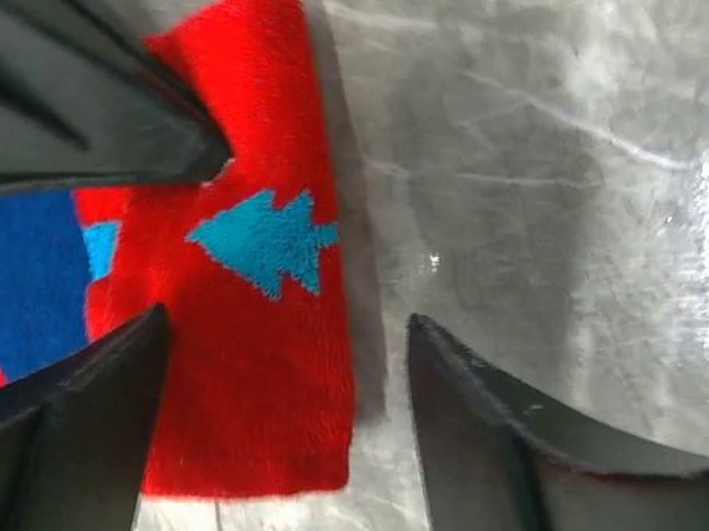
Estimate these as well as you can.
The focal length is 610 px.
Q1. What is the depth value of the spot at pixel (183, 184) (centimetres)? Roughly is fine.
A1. 16

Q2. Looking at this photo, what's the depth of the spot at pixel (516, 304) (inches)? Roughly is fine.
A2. 6

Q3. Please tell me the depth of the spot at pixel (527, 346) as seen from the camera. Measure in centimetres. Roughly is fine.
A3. 16

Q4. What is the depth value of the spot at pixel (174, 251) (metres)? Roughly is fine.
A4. 0.16

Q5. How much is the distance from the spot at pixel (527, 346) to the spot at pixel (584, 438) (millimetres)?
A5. 83

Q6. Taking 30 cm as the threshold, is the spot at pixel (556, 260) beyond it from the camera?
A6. no

